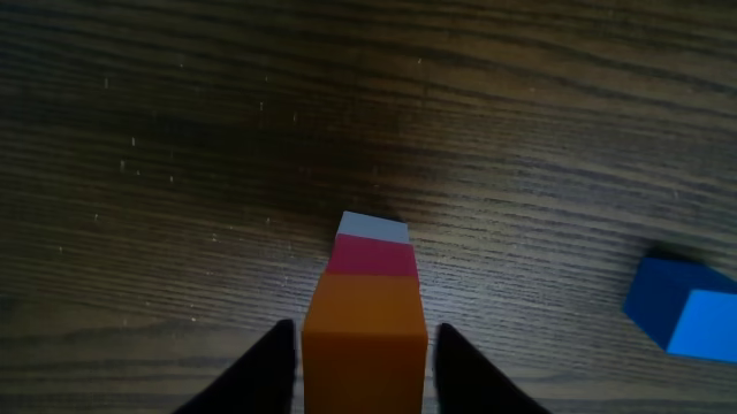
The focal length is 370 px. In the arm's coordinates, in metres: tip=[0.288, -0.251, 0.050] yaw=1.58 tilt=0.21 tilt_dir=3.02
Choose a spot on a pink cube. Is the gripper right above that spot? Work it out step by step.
Pink cube: at (371, 255)
Where the gripper would land: (361, 345)
Gap right in the image ≈ 0.002 m
Gap up in the image ≈ 0.017 m
Image right, in the arm's axes = (cos(yaw), sin(yaw)) = (cos(1.58), sin(1.58)) = (-0.009, 1.000)
Image up, in the arm's axes = (-sin(yaw), cos(yaw)) = (-1.000, -0.009)
Move = gap right * image right + gap up * image up = 0.002 * (-0.009, 1.000) + 0.017 * (-1.000, -0.009) = (-0.017, 0.002) m
Target = tip + move = (0.288, -0.251) + (-0.017, 0.002) = (0.271, -0.249) m
Length of the move = sqrt((-0.017)^2 + 0.002^2) = 0.017 m
Lined up (within 0.02 m)? 0.017 < 0.02, so yes
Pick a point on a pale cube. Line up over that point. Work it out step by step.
Pale cube: at (373, 225)
Where the gripper would land: (361, 345)
Gap right in the image ≈ 0.003 m
Gap up in the image ≈ 0.018 m
Image right, in the arm's axes = (cos(yaw), sin(yaw)) = (cos(1.58), sin(1.58)) = (-0.009, 1.000)
Image up, in the arm's axes = (-sin(yaw), cos(yaw)) = (-1.000, -0.009)
Move = gap right * image right + gap up * image up = 0.003 * (-0.009, 1.000) + 0.018 * (-1.000, -0.009) = (-0.018, 0.003) m
Target = tip + move = (0.288, -0.251) + (-0.018, 0.003) = (0.270, -0.248) m
Length of the move = sqrt((-0.018)^2 + 0.003^2) = 0.018 m
Already lined up (within 0.02 m)? 0.018 < 0.02, so yes
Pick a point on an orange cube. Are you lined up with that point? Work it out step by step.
Orange cube: at (363, 334)
Where the gripper would land: (361, 345)
Gap right in the image ≈ 0.001 m
Gap up in the image ≈ 0.015 m
Image right, in the arm's axes = (cos(yaw), sin(yaw)) = (cos(1.58), sin(1.58)) = (-0.009, 1.000)
Image up, in the arm's axes = (-sin(yaw), cos(yaw)) = (-1.000, -0.009)
Move = gap right * image right + gap up * image up = 0.001 * (-0.009, 1.000) + 0.015 * (-1.000, -0.009) = (-0.015, 0.001) m
Target = tip + move = (0.288, -0.251) + (-0.015, 0.001) = (0.273, -0.250) m
Length of the move = sqrt((-0.015)^2 + 0.001^2) = 0.015 m
Lined up (within 0.02 m)? 0.015 < 0.02, so yes
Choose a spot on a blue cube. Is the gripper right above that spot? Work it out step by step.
Blue cube: at (685, 311)
Where the gripper would land: (361, 345)
Gap right in the image ≈ 0.110 m
Gap up in the image ≈ -0.007 m, after correcting for the viewing angle (in raw pixels, the point is above the landing spot)
Image right, in the arm's axes = (cos(yaw), sin(yaw)) = (cos(1.58), sin(1.58)) = (-0.009, 1.000)
Image up, in the arm's axes = (-sin(yaw), cos(yaw)) = (-1.000, -0.009)
Move = gap right * image right + gap up * image up = 0.110 * (-0.009, 1.000) + (-0.007) * (-1.000, -0.009) = (0.006, 0.110) m
Target = tip + move = (0.288, -0.251) + (0.006, 0.110) = (0.294, -0.141) m
Length of the move = sqrt(0.006^2 + 0.110^2) = 0.110 m
Lined up (within 0.02 m)? 0.110 >= 0.02, so no
